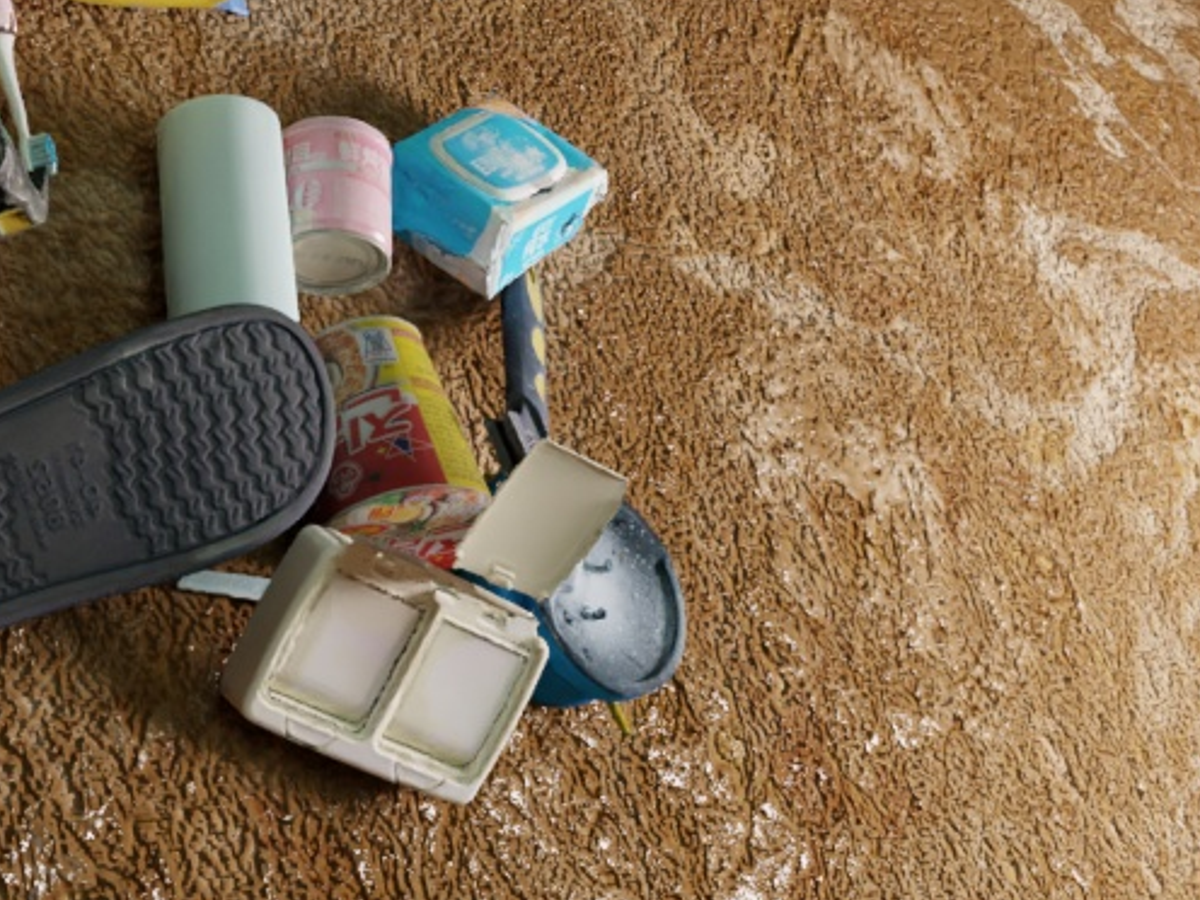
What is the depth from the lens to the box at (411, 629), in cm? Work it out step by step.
Edge pixels: (545, 442), (387, 781)
Actual span parallel to the image plane ≈ 17.3 cm
Span in pixels = √((545 − 387)² + (781 − 442)²) = 374 px
Focal length ≈ 2220 px
Distance = focal length × actual span ÷ span in pixels = 2220 × 17.3 ÷ 374 = 102.7 cm
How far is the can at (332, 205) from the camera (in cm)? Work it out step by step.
Edge pixels: (336, 115), (335, 296)
Actual span parallel to the image plane ≈ 9.6 cm
Span in pixels = √((336 − 335)² + (296 − 115)²) = 181 px
Distance = focal length × actual span ÷ span in pixels = 2220 × 9.6 ÷ 181 = 117.7 cm
